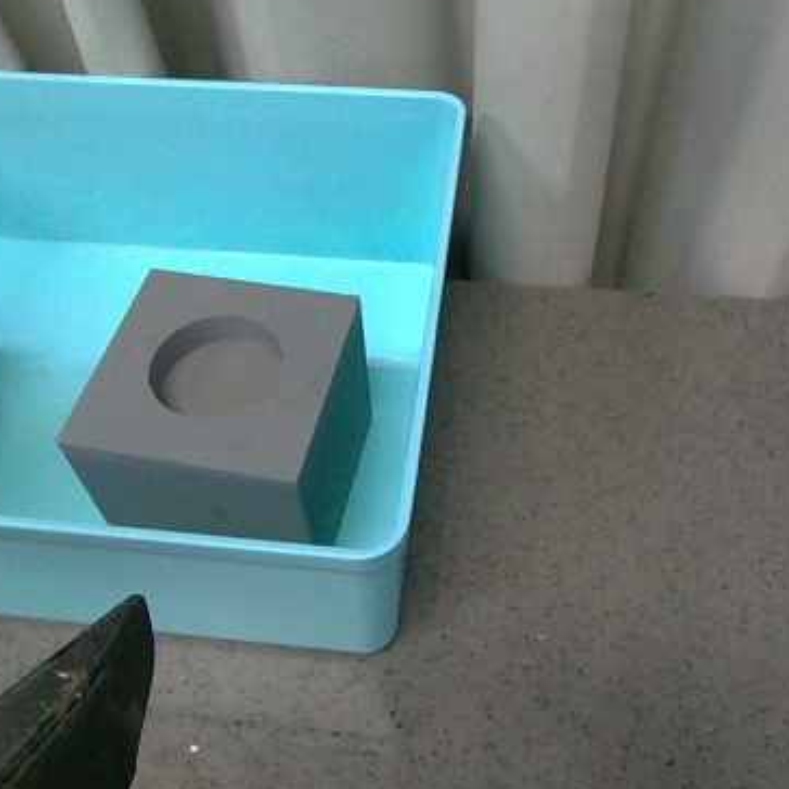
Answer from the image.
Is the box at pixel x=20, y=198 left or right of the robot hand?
Left, I think.
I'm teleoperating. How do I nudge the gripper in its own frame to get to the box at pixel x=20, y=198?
Move 8.8 inches left, 2.2 inches down and 15.1 inches forward.
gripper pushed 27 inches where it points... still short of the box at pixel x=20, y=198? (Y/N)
N
